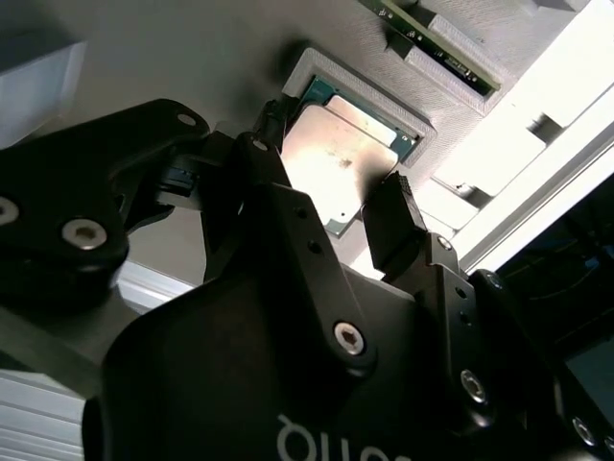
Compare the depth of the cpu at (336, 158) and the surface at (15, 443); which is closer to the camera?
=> The cpu at (336, 158) is the nearer one.
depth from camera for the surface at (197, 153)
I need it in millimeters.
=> Approximately 108mm.
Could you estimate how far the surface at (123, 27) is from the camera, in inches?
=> Approximately 5.1in.
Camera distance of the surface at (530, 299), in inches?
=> It's 54.2in away.
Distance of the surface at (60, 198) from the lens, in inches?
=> 2.7in.
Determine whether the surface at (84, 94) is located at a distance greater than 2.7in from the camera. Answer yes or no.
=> Yes
